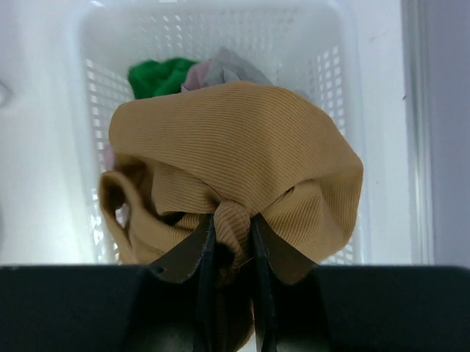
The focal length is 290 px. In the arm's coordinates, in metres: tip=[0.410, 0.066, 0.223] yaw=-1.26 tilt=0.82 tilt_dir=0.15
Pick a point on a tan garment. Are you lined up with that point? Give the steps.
Tan garment: pixel (237, 150)
Spot straight below the gripper: (234, 216)
Offset right in the picture ≈ 0.001 m
Offset up in the picture ≈ 0.034 m
Picture right, in the arm's axes = (cos(yaw), sin(yaw)) = (cos(-1.26), sin(-1.26)) = (0.306, -0.952)
Picture up, in the arm's axes = (-sin(yaw), cos(yaw)) = (0.952, 0.306)
Move = offset right × picture right + offset up × picture up = 0.001 × (0.306, -0.952) + 0.034 × (0.952, 0.306) = (0.033, 0.009) m
Goal = tip + move = (0.410, 0.066) + (0.033, 0.009) = (0.443, 0.075) m
Length of the move = √(0.033² + 0.009²) = 0.034 m
Lined up (within 0.02 m)? 0.034 ≥ 0.02, so no
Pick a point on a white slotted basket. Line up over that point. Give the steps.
White slotted basket: pixel (301, 42)
Spot straight below the gripper: (234, 216)
Offset right in the picture ≈ 0.104 m
Offset up in the picture ≈ 0.162 m
Picture right, in the arm's axes = (cos(yaw), sin(yaw)) = (cos(-1.26), sin(-1.26)) = (0.306, -0.952)
Picture up, in the arm's axes = (-sin(yaw), cos(yaw)) = (0.952, 0.306)
Move = offset right × picture right + offset up × picture up = 0.104 × (0.306, -0.952) + 0.162 × (0.952, 0.306) = (0.186, -0.049) m
Goal = tip + move = (0.410, 0.066) + (0.186, -0.049) = (0.596, 0.017) m
Length of the move = √(0.186² + (-0.049)²) = 0.192 m
Already lined up (within 0.02 m)? 0.192 ≥ 0.02, so no
